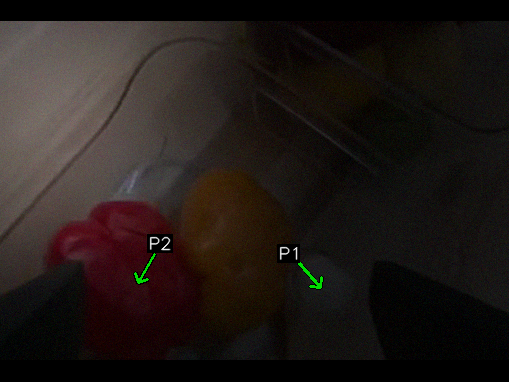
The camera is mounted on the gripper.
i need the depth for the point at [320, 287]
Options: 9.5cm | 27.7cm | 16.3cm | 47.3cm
27.7cm
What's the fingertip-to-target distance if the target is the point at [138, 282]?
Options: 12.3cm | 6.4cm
12.3cm
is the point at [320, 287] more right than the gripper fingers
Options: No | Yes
Yes
